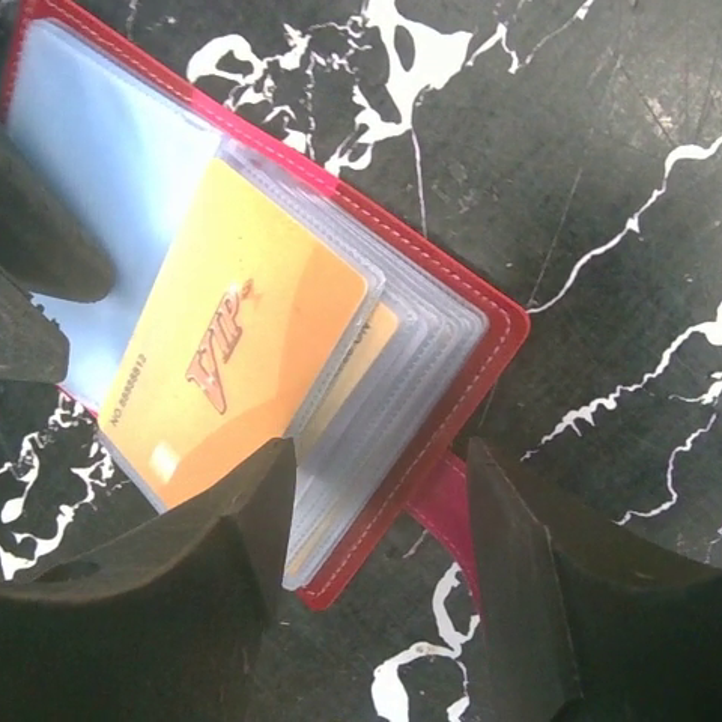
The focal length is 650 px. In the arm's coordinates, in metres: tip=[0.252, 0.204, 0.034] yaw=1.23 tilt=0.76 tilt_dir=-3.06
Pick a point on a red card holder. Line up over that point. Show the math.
Red card holder: at (411, 474)
Going straight down, the gripper lands at: (395, 437)
Error right in the picture ≈ 0.001 m
Error up in the picture ≈ -0.012 m
Picture right, in the arm's axes = (cos(yaw), sin(yaw)) = (cos(1.23), sin(1.23)) = (0.334, 0.942)
Picture up, in the arm's axes = (-sin(yaw), cos(yaw)) = (-0.942, 0.334)
Move = error right · picture right + error up · picture up = 0.001 · (0.334, 0.942) + (-0.012) · (-0.942, 0.334) = (0.012, -0.003) m
Goal = tip + move = (0.252, 0.204) + (0.012, -0.003) = (0.264, 0.201) m
Distance to move = √(0.012² + (-0.003)²) = 0.012 m
Already lined up (within 0.02 m)? 0.012 < 0.02, so yes
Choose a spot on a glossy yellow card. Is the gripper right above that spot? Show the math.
Glossy yellow card: at (256, 300)
Going straight down, the gripper lands at: (395, 437)
Error right in the picture ≈ -0.030 m
Error up in the picture ≈ 0.034 m
Picture right, in the arm's axes = (cos(yaw), sin(yaw)) = (cos(1.23), sin(1.23)) = (0.334, 0.942)
Picture up, in the arm's axes = (-sin(yaw), cos(yaw)) = (-0.942, 0.334)
Move = error right · picture right + error up · picture up = -0.030 · (0.334, 0.942) + 0.034 · (-0.942, 0.334) = (-0.042, -0.017) m
Goal = tip + move = (0.252, 0.204) + (-0.042, -0.017) = (0.210, 0.187) m
Distance to move = √((-0.042)² + (-0.017)²) = 0.045 m
Lined up (within 0.02 m)? 0.045 ≥ 0.02, so no
